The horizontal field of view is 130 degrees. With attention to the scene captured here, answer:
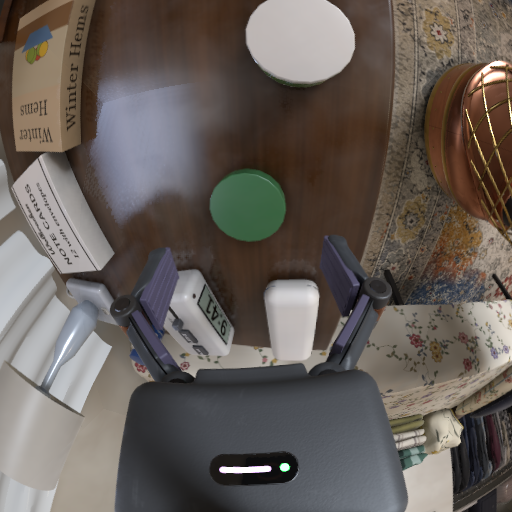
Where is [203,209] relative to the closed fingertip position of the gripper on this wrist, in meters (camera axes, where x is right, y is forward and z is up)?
(-0.045, 0.073, 0.046)

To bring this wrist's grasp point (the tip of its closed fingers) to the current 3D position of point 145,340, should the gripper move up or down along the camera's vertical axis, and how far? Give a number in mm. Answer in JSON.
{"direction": "down", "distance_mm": 31}

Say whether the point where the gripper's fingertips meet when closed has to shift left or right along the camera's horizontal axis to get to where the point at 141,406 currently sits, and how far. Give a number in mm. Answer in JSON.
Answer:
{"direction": "left", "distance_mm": 24}

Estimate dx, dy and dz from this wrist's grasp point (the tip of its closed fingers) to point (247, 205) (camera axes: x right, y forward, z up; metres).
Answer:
(-0.002, 0.050, 0.044)

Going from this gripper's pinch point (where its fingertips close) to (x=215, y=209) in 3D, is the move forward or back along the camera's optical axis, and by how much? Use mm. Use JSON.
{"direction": "forward", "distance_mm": 56}

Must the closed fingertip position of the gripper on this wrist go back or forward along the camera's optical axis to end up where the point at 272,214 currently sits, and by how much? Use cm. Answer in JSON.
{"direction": "forward", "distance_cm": 5.2}

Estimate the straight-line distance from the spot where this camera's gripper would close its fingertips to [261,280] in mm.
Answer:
125

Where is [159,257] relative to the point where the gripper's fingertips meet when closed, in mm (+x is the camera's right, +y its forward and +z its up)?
(-50, -16, 1)

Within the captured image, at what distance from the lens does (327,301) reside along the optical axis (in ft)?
0.879

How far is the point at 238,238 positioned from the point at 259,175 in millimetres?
64

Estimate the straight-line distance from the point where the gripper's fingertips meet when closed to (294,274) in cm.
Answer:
12.1

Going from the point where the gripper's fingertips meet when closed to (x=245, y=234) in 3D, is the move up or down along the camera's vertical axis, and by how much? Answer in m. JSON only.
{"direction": "up", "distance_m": 0.021}

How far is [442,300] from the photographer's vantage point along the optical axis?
0.985 m

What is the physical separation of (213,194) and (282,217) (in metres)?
0.062

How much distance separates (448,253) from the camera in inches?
31.34

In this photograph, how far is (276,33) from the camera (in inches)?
3.27

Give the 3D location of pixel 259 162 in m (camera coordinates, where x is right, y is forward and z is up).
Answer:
(0.003, 0.175, 0.077)

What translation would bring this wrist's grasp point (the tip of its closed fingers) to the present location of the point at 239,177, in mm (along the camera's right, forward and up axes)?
(-8, 35, 64)

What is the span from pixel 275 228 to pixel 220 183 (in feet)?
0.201

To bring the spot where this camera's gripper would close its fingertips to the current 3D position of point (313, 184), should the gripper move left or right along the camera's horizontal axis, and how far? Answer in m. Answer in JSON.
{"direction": "right", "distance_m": 0.054}
